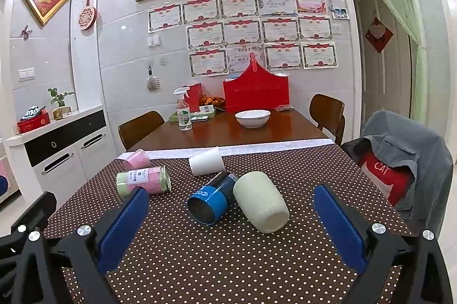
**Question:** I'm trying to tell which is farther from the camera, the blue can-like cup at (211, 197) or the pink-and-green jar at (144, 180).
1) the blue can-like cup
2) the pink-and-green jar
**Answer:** 2

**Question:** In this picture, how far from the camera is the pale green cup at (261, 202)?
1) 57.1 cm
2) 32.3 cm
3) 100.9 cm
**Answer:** 2

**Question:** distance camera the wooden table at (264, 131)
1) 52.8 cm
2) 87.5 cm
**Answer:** 2

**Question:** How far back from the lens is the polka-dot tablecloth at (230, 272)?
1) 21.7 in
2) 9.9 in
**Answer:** 2

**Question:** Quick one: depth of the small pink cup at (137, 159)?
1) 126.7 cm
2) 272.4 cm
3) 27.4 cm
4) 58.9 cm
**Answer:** 4

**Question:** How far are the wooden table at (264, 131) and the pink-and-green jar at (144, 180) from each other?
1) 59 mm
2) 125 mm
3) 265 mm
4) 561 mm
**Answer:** 4

